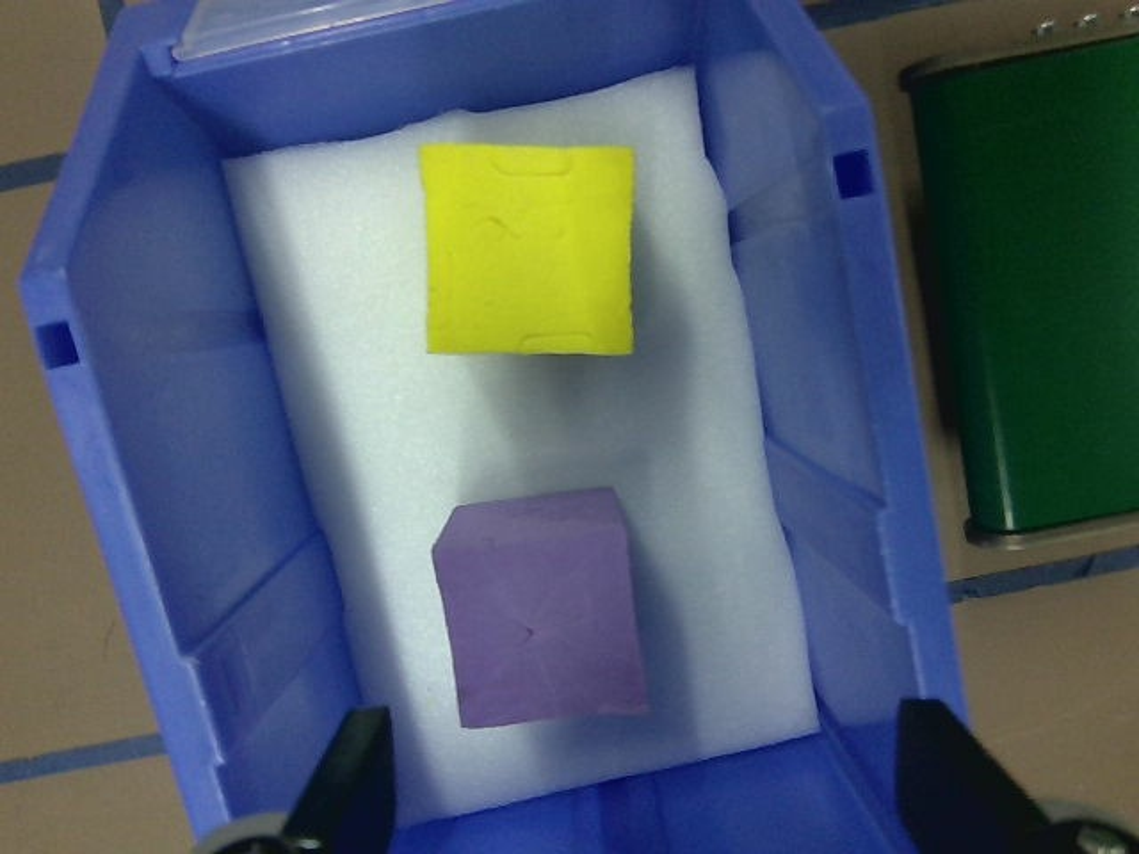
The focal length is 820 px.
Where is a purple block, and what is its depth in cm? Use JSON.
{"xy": [540, 609], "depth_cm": 25.3}
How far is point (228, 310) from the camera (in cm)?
28.1
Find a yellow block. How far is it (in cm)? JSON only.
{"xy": [525, 248], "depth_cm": 23.9}
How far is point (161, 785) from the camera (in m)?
0.361
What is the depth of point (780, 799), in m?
0.303
